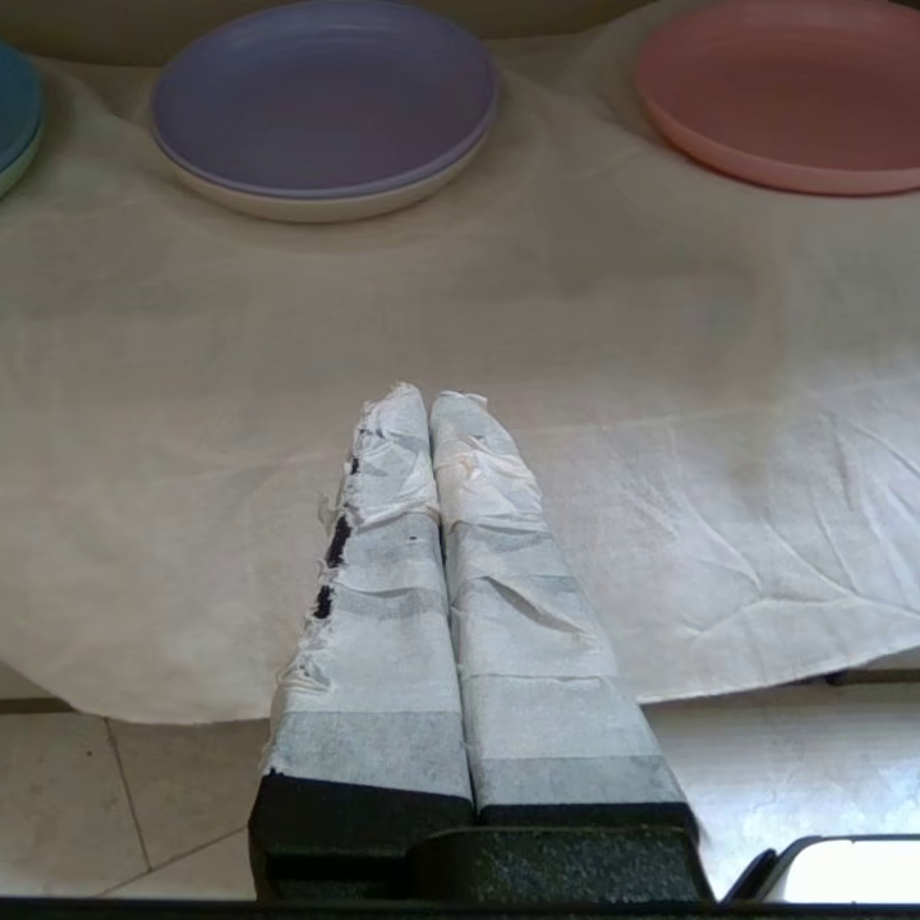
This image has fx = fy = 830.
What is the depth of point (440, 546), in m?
0.099
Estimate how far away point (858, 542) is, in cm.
45.3
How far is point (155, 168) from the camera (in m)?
0.473
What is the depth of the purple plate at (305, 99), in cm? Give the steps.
Physical span: about 20.4 cm
Endpoints: (152, 99), (496, 99)
Apparent span = 496 - 152 = 344 px
Depth = focal length * physical span / apparent span = 830 * 20.4 / 344 = 49.2 cm
